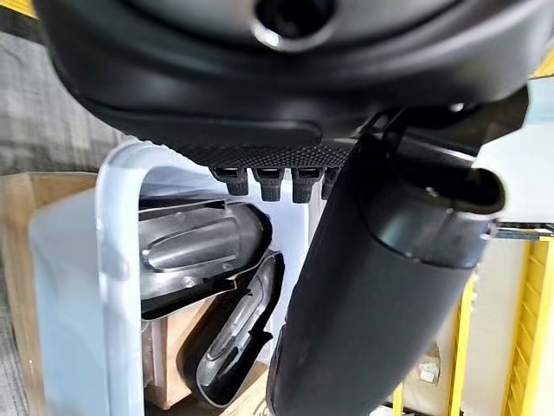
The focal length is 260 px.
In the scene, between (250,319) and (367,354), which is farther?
(250,319)

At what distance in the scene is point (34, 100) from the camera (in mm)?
525

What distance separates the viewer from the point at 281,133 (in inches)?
2.41

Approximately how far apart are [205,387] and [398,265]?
0.46 metres

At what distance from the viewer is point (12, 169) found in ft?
1.66

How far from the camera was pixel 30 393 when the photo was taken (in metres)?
0.48

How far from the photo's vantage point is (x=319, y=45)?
0.149 feet

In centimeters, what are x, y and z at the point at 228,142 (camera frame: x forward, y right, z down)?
(6.7, -1.6, -1.9)

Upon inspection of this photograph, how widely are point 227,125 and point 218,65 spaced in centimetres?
1.3

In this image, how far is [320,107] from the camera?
5.4 cm

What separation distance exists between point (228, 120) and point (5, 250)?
70.7 centimetres

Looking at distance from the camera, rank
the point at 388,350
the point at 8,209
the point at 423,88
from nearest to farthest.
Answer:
the point at 423,88 → the point at 388,350 → the point at 8,209

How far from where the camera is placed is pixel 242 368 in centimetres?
46.8

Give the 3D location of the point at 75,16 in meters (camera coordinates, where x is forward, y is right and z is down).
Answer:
(0.044, -0.037, -0.035)

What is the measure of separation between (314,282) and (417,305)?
0.03 m

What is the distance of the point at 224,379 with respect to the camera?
17.22 inches

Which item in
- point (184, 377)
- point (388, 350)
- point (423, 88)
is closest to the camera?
point (423, 88)

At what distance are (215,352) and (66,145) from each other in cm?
55.1

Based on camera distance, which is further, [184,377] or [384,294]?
[184,377]

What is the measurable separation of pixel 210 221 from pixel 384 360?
37.7cm

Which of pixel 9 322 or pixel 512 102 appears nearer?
pixel 512 102

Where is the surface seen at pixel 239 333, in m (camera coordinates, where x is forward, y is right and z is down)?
(0.461, -0.088, 0.201)

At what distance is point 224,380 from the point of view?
43.7 centimetres
